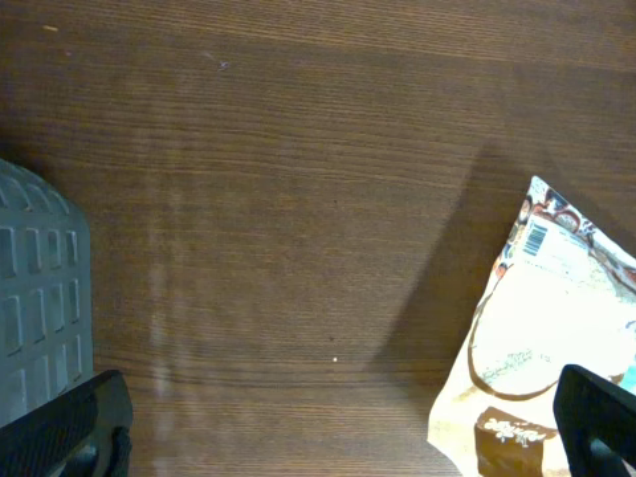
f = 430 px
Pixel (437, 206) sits 0.336 m from the camera.
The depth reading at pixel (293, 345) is 0.336 m.
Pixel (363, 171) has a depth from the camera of 0.334 m.
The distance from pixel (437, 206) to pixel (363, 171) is 0.065 m.
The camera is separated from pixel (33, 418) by 0.073 m.
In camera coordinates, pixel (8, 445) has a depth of 0.066 m.
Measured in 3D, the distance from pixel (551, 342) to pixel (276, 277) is 0.214 m.
